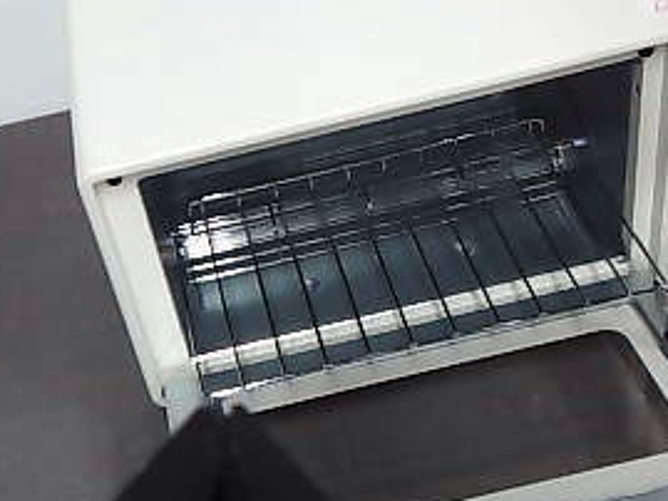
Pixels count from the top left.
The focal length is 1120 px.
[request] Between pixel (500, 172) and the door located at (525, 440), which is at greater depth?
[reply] Pixel (500, 172).
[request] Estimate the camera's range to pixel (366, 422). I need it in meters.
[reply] Approx. 0.664 meters.
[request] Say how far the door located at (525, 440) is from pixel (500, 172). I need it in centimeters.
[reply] Approx. 18.8 centimeters.
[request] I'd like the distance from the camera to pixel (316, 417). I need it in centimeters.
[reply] Approx. 67.1 centimeters.
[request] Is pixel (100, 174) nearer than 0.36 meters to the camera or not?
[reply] No.
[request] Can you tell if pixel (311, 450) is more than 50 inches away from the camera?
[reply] No.
